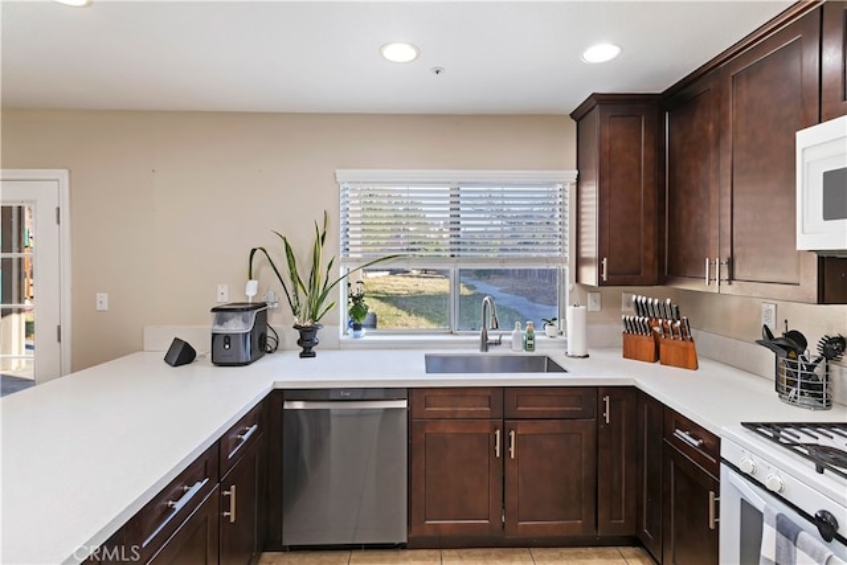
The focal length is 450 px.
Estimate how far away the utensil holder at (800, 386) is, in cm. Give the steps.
Opposite edges: (775, 382), (830, 382)
Real size ≈ 21.2 cm
Size in pixels = 830 − 775 = 55 px
Distance from the camera = focal length × real size ÷ size in pixels = 450 × 21.2 ÷ 55 = 173.5 cm
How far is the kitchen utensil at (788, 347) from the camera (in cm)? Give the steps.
Opposite edges: (766, 346), (806, 346)
Real size ≈ 15.8 cm
Size in pixels = 806 − 766 = 40 px
Distance from the camera = focal length × real size ÷ size in pixels = 450 × 15.8 ÷ 40 = 177.8 cm
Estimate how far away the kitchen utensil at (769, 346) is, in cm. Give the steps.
Opposite edges: (758, 339), (787, 356)
Real size ≈ 13.4 cm
Size in pixels = √((787 − 758)² + (356 − 339)²) = 34 px
Distance from the camera = focal length × real size ÷ size in pixels = 450 × 13.4 ÷ 34 = 177.4 cm
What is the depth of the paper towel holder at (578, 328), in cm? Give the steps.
Opposite edges: (577, 304), (577, 358)
Real size ≈ 31.0 cm
Size in pixels = 358 − 304 = 54 px
Distance from the camera = focal length × real size ÷ size in pixels = 450 × 31.0 ÷ 54 = 258.3 cm
